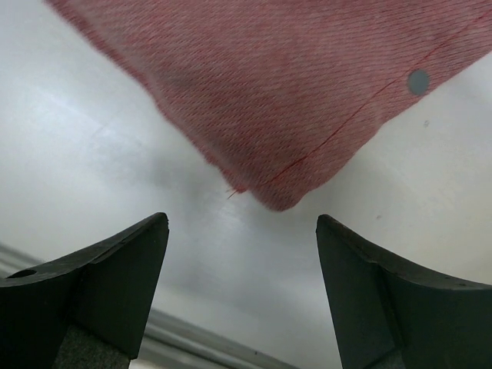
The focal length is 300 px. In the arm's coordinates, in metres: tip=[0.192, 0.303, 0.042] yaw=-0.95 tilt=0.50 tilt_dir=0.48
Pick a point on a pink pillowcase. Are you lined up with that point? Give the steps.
Pink pillowcase: at (277, 86)
Going straight down, the gripper lands at: (239, 198)
Gap right in the image ≈ 0.020 m
Gap up in the image ≈ 0.062 m
Image right, in the arm's axes = (cos(yaw), sin(yaw)) = (cos(-0.95), sin(-0.95)) = (0.582, -0.813)
Image up, in the arm's axes = (-sin(yaw), cos(yaw)) = (0.813, 0.582)
Move = gap right * image right + gap up * image up = 0.020 * (0.582, -0.813) + 0.062 * (0.813, 0.582) = (0.062, 0.020) m
Target = tip + move = (0.192, 0.303) + (0.062, 0.020) = (0.254, 0.323) m
Distance to move = sqrt(0.062^2 + 0.020^2) = 0.065 m
Lined up (within 0.02 m)? 0.065 >= 0.02, so no
